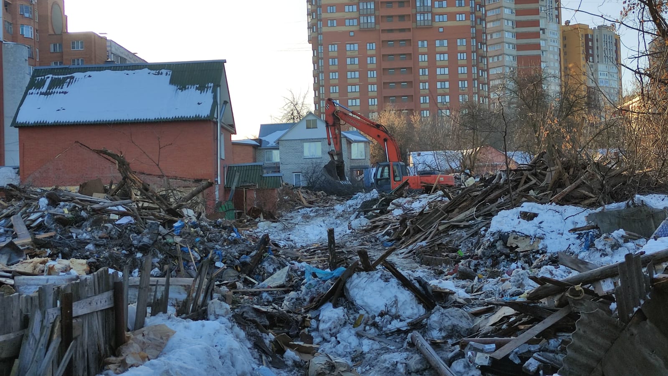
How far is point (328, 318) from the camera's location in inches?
338

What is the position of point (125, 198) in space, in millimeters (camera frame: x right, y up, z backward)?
(-5826, -279, -15477)

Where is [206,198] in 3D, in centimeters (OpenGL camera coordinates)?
(-558, -48, -2430)

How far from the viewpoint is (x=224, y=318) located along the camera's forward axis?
23.3 ft

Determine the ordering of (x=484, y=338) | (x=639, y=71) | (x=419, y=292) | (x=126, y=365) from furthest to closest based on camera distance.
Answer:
(x=639, y=71) > (x=419, y=292) > (x=484, y=338) > (x=126, y=365)

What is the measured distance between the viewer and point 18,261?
10383 mm

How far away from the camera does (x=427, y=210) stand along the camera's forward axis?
1739 cm

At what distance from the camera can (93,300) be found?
5.10 meters

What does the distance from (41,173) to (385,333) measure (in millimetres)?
24081

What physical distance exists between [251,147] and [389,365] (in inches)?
1736

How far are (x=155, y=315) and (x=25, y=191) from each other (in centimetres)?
1117

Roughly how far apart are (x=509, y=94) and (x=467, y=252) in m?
33.0

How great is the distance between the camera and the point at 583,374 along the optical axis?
514 cm

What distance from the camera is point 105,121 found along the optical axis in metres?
27.6

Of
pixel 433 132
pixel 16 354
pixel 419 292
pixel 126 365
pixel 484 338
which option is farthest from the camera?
pixel 433 132

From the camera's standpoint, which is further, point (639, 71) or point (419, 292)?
point (639, 71)

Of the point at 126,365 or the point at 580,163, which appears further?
the point at 580,163

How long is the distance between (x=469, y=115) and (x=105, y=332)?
1235 inches

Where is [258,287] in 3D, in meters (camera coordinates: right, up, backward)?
(-1.48, -1.94, -10.82)

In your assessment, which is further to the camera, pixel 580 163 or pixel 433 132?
pixel 433 132

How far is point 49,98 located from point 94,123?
326 centimetres

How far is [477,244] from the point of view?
13305 millimetres

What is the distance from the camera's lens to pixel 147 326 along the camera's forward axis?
610 centimetres
